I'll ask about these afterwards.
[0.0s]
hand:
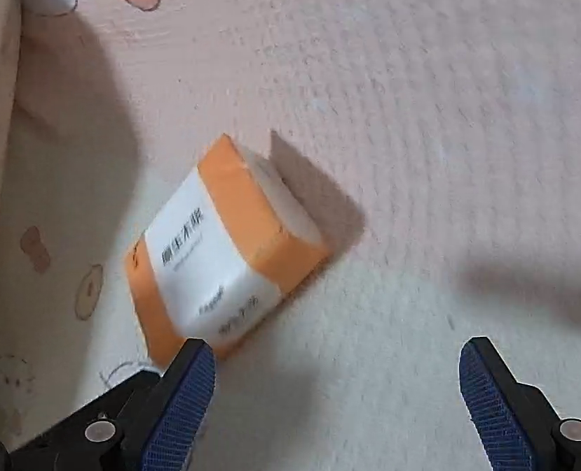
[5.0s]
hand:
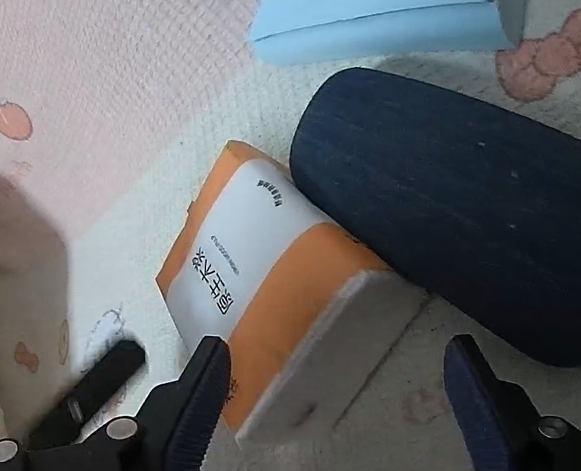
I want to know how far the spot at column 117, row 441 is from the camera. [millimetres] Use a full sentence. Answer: The scene depth at the spot at column 117, row 441 is 72 mm.
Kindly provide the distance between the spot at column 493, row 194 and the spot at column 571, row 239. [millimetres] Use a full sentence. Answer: From the spot at column 493, row 194 to the spot at column 571, row 239 it is 28 mm.
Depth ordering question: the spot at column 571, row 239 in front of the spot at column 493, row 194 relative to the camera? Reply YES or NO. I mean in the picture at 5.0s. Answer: YES
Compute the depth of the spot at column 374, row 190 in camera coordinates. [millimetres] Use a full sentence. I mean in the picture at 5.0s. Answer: Along the camera's viewing axis, the spot at column 374, row 190 is 149 mm out.
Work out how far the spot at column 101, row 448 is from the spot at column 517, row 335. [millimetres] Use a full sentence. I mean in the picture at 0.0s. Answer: The actual distance between the spot at column 101, row 448 and the spot at column 517, row 335 is close to 166 mm.
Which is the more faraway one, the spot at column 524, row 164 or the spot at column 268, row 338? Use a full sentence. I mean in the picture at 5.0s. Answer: Looking at the spot at column 524, row 164 and the spot at column 268, row 338, the one further back is the spot at column 268, row 338.
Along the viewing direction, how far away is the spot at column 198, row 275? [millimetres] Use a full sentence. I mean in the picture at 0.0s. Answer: Seen from the camera, the spot at column 198, row 275 lies at a depth of 211 mm.
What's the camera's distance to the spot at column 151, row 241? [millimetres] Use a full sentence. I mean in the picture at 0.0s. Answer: Looking through the camera, the spot at column 151, row 241 is about 243 mm away.
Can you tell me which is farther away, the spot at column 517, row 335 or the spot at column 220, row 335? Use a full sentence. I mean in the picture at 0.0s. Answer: Between the spot at column 517, row 335 and the spot at column 220, row 335, the object deeper in the scene is the spot at column 220, row 335.
